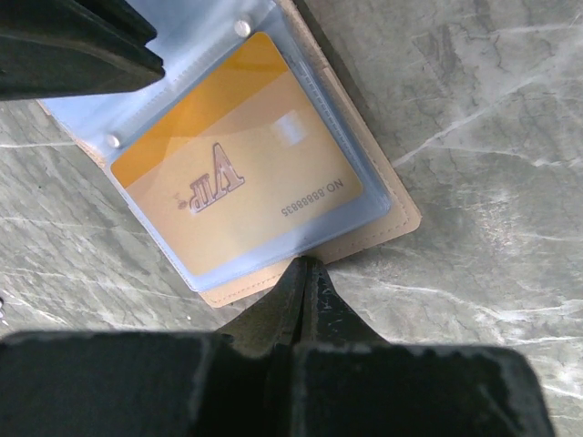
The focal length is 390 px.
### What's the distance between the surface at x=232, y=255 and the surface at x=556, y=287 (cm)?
about 11.3 cm

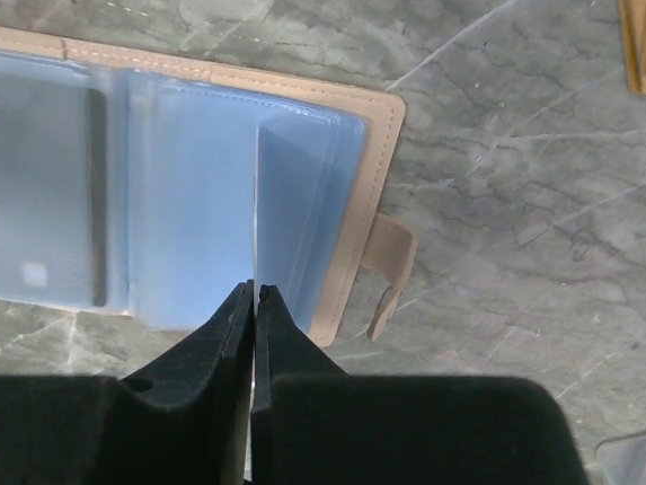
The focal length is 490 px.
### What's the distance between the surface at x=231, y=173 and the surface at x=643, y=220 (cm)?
about 13.9 cm

